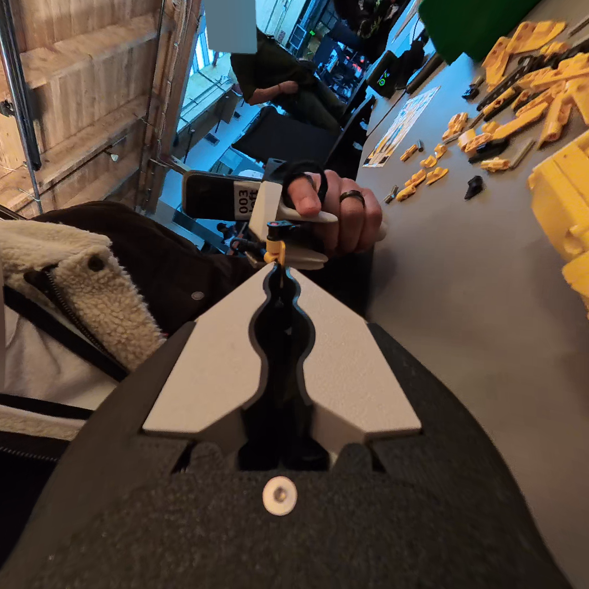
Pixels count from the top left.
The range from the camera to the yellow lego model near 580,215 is 4.3 in.
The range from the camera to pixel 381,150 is 20.8 in.
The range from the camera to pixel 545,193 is 5.1 in.
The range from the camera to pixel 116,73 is 153.6 in.
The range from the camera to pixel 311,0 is 184.4 in.
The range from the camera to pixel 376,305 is 11.1 in.
